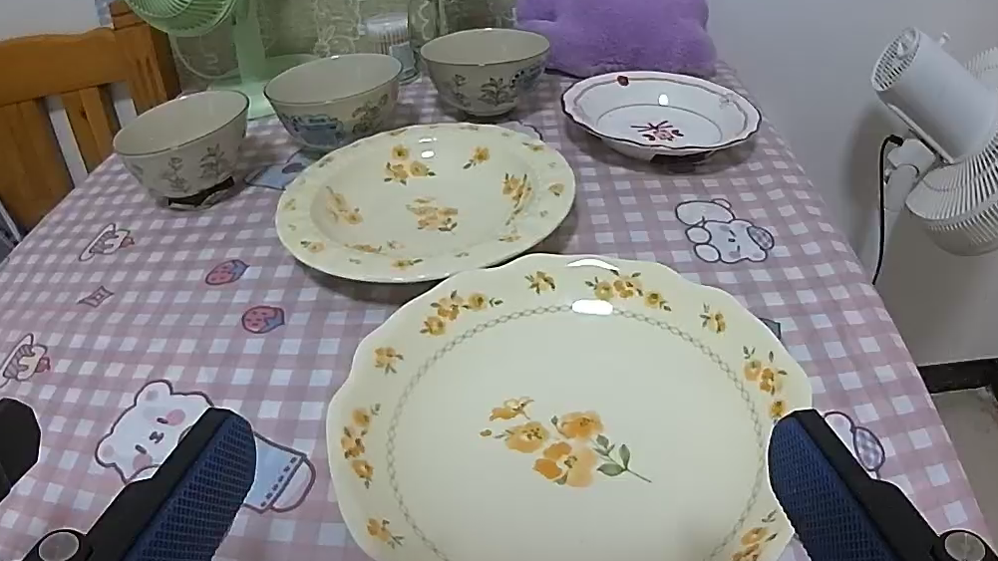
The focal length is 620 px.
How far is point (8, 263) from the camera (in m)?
0.421
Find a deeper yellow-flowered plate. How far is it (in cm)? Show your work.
Position in the image: (428, 200)
Edge pixels: (280, 240), (568, 165)
Span in pixels = sqrt((568 - 280)^2 + (240 - 165)^2) = 298 px
Actual span ≈ 20.4 cm
Distance = focal length * actual span / span in pixels = 620 * 20.4 / 298 = 42.4 cm
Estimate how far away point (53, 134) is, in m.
0.840
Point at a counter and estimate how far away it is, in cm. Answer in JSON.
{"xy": [834, 274], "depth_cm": 37.2}
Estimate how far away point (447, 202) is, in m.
0.454
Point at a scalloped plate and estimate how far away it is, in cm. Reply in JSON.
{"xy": [568, 442], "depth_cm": 27.5}
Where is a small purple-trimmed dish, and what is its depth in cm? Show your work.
Position in the image: (656, 117)
Edge pixels: (563, 109), (760, 124)
Span in pixels = sqrt((760 - 563)^2 + (124 - 109)^2) = 198 px
Actual span ≈ 17.3 cm
Distance = focal length * actual span / span in pixels = 620 * 17.3 / 198 = 54.2 cm
